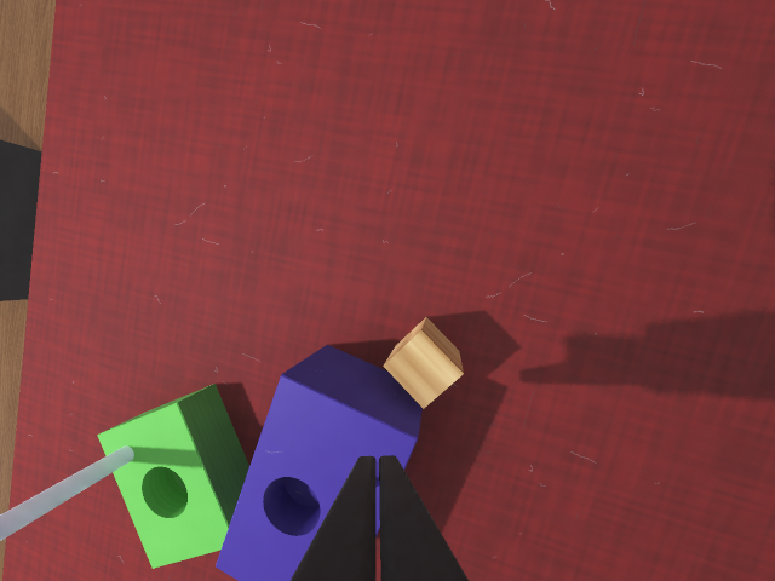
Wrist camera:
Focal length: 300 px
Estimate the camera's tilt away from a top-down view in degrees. 11
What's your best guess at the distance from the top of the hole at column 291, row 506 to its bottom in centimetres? 1.6
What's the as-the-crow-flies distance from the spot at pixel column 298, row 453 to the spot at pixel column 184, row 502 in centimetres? 11.2
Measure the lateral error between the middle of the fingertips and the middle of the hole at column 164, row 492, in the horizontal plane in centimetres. 14.0
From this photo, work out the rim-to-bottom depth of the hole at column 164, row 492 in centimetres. 1.8
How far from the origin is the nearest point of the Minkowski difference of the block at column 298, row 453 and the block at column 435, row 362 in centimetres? 0.5
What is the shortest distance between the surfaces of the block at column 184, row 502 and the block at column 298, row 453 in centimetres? 1.1
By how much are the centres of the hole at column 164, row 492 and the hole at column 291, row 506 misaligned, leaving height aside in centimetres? 8.8
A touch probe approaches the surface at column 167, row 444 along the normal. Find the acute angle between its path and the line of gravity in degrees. 0
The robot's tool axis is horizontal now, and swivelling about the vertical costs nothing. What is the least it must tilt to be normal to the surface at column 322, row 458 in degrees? 90
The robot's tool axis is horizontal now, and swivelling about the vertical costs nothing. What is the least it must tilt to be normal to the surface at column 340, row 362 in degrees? 0
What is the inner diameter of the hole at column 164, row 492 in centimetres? 2.9
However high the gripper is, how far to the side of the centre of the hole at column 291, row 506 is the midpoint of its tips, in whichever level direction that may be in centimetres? 5.5
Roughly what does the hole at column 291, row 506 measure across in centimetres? 2.5
